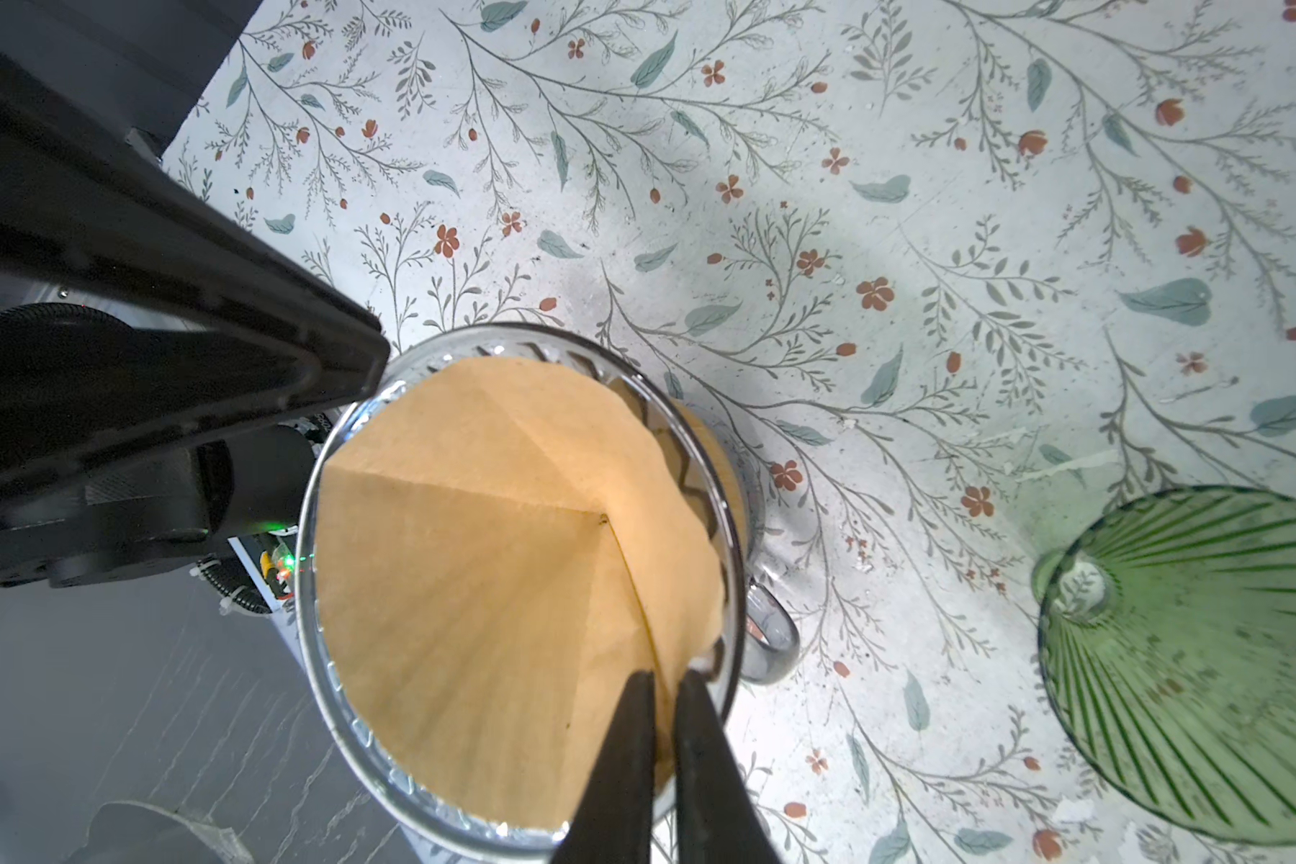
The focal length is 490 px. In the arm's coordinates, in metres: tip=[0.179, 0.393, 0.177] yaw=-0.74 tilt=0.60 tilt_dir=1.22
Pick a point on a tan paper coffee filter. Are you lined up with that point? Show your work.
Tan paper coffee filter: at (443, 574)
Going straight down, the gripper lands at: (668, 685)
Offset right in the image: about -0.069 m
Offset up in the image: about 0.014 m
Image right, in the arm's axes = (cos(yaw), sin(yaw)) = (cos(-0.74), sin(-0.74)) = (0.738, -0.674)
Image up, in the arm's axes = (-sin(yaw), cos(yaw)) = (0.674, 0.738)
Move = offset right * image right + offset up * image up = -0.069 * (0.738, -0.674) + 0.014 * (0.674, 0.738) = (-0.041, 0.057) m
Target = tip + move = (0.179, 0.393) + (-0.041, 0.057) = (0.138, 0.450) m
Distance to move = sqrt((-0.041)^2 + 0.057^2) = 0.070 m
Lined up (within 0.02 m)? 0.070 >= 0.02, so no
